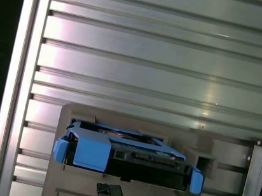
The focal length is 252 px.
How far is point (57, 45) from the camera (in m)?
0.352
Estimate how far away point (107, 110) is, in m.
0.352
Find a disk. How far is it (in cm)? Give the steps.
Pixel: (145, 159)
Endpoints: (60, 138), (202, 174)
Span in the image = √((202 − 60)² + (174 − 138)²) = 146 px
Actual span ≈ 11.3 cm
Distance from the camera = focal length × actual span ÷ span in the image = 252 × 11.3 ÷ 146 = 19.5 cm
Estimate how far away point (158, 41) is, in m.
0.352
